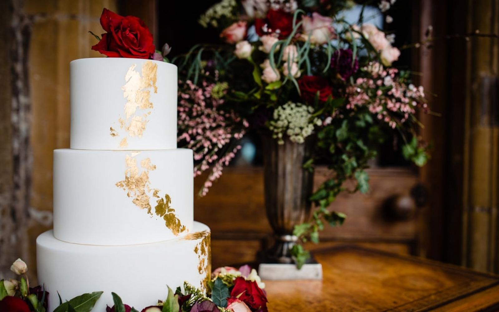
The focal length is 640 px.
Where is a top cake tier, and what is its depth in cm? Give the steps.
Location: (123, 104)
Endpoints: (71, 100), (176, 108)
Size in pixels = sqrt((176 - 71)**2 + (108 - 100)**2) = 105 px
True size ~ 15.7 cm
Depth = focal length * true size / size in pixels = 640 * 15.7 / 105 = 95.7 cm
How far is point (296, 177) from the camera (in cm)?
124.5
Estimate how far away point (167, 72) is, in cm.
99.3
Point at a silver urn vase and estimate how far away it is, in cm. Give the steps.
Location: (285, 191)
Endpoints: (283, 263), (287, 137)
Size in pixels = sqrt((287 - 283)**2 + (263 - 137)**2) = 126 px
True size ~ 24.5 cm
Depth = focal length * true size / size in pixels = 640 * 24.5 / 126 = 124.4 cm
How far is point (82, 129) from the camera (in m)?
0.97
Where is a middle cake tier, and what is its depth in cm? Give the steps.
Location: (122, 196)
Endpoints: (53, 198), (192, 192)
Size in pixels = sqrt((192 - 53)**2 + (198 - 192)**2) = 139 px
True size ~ 20.4 cm
Depth = focal length * true size / size in pixels = 640 * 20.4 / 139 = 93.9 cm
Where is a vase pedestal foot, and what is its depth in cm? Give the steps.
Location: (290, 271)
Endpoints: (258, 271), (322, 271)
Size in pixels = 322 - 258 = 64 px
True size ~ 12.4 cm
Depth = focal length * true size / size in pixels = 640 * 12.4 / 64 = 124.0 cm
